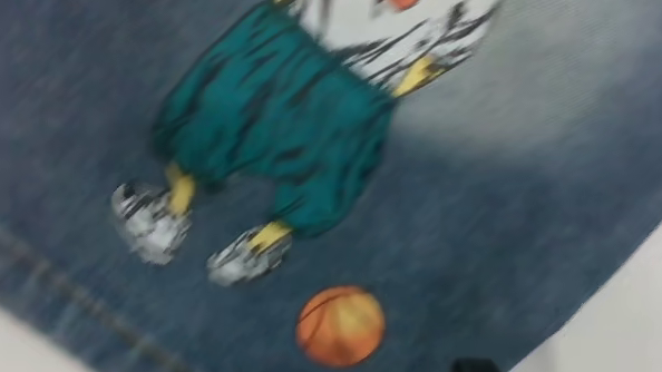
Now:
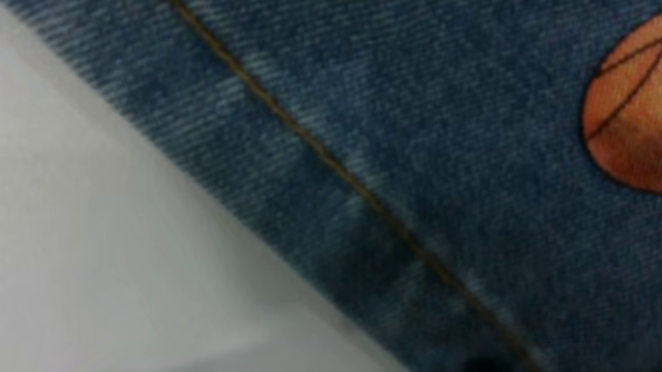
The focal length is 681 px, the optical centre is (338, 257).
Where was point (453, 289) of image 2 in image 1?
out of view
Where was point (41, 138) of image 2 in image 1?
out of view
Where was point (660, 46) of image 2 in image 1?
[323, 305]
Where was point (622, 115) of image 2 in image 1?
[316, 336]
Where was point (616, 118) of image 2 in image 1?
[314, 338]
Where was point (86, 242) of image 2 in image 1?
out of view
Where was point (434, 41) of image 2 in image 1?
[225, 319]
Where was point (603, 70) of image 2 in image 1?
[301, 320]
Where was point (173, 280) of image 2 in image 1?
out of view
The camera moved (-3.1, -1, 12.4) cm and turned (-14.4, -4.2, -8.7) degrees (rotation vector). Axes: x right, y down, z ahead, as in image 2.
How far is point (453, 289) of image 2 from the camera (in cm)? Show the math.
Same point in image 1: out of view, so can't triangulate
Estimated depth ~ 10.6 cm
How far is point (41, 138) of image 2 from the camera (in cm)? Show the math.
Same point in image 1: out of view, so can't triangulate
Estimated depth ~ 9.7 cm
